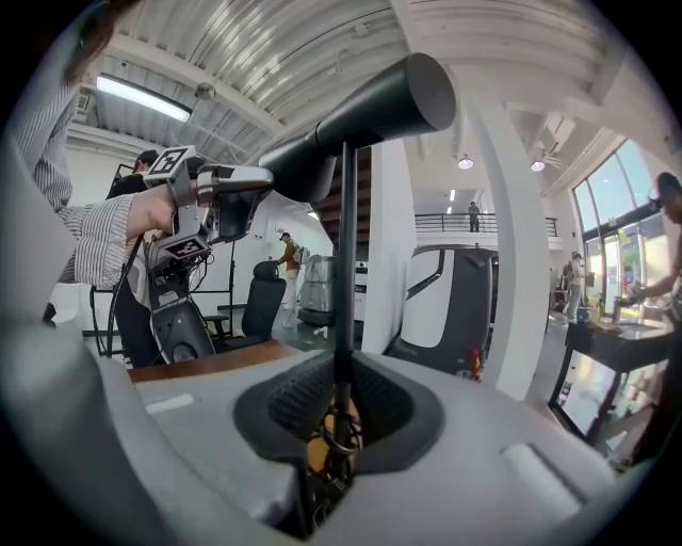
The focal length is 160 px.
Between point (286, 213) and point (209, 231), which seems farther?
point (286, 213)

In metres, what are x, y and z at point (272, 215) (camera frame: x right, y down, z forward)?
(-1.629, -1.329, 3.471)

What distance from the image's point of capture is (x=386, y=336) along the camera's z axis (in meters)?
1.46

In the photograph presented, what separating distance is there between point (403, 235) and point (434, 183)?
5613mm

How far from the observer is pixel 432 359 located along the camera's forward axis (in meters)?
1.03

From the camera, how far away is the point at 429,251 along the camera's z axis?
1.18 meters

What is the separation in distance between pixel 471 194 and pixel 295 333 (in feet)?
27.44

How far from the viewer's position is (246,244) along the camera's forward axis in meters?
3.05

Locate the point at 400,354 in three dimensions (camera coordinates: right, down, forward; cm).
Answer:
(48.4, 68.2, 121.5)

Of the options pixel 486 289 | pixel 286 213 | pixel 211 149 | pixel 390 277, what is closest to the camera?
pixel 486 289

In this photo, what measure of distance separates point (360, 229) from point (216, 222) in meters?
2.77

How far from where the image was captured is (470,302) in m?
0.96

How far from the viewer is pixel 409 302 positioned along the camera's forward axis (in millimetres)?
1276

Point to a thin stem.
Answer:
(344,256)

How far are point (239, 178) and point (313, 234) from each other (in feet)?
14.94

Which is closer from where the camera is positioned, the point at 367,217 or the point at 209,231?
the point at 209,231

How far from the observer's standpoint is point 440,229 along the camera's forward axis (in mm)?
6114

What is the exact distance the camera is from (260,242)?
10.829 feet
